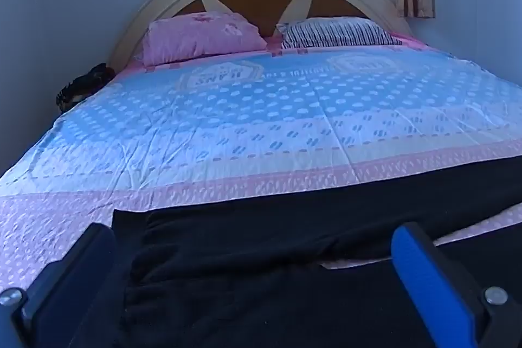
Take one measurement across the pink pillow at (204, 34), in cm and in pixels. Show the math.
Physical size ≈ 57.2 cm
Edges: (142, 44), (256, 27)
Apparent size = √((256 - 142)² + (44 - 27)²) = 115 px
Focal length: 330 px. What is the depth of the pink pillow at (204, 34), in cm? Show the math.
Distance = focal length × physical size / apparent size = 330 × 57.2 / 115 = 164.1 cm
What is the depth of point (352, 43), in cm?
159.5
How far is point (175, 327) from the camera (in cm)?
28.1
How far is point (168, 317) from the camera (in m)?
0.286
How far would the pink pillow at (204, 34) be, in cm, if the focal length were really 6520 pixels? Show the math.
Distance = focal length × physical size / apparent size = 6520 × 57.2 / 115 = 3243.0 cm
